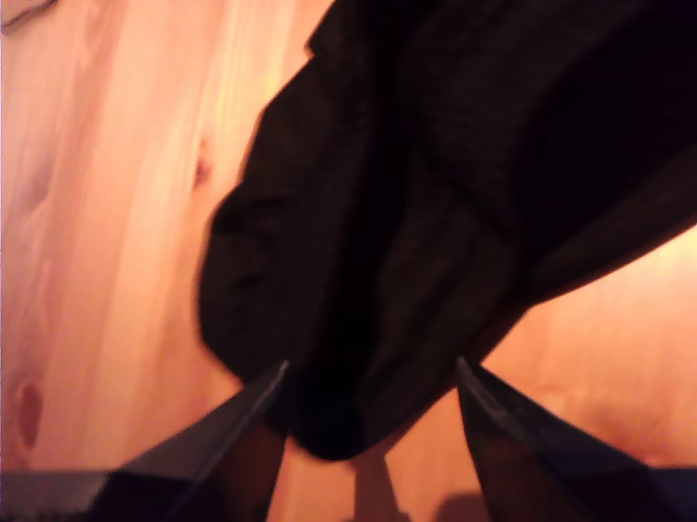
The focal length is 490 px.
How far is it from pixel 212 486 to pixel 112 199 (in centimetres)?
26.5

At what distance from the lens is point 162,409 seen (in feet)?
0.84

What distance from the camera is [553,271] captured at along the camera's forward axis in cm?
15.9

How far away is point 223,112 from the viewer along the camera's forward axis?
0.26 meters

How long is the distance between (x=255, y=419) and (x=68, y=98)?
342 mm

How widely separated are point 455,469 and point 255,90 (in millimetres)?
197

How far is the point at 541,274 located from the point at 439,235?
0.118ft

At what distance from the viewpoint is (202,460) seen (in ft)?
0.27

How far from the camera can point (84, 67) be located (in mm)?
340

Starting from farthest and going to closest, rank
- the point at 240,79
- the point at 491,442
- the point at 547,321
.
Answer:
the point at 240,79, the point at 547,321, the point at 491,442

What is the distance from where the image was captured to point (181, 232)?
0.26 m

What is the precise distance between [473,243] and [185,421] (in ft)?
0.56

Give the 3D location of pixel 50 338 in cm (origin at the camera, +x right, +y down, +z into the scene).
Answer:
(-20.0, 4.4, 31.9)

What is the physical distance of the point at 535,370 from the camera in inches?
6.35

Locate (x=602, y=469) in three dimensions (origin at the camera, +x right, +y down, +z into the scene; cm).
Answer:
(3.7, 3.1, 7.7)

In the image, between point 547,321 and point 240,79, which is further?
point 240,79

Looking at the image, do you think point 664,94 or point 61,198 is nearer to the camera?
point 664,94

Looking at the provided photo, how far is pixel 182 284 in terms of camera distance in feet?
0.85

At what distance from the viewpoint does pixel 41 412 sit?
0.32 metres

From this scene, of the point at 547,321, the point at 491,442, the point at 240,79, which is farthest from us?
the point at 240,79

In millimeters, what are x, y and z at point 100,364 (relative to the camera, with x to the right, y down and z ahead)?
(-151, 55, 288)

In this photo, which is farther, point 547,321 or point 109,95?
point 109,95

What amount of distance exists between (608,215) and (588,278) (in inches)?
0.81
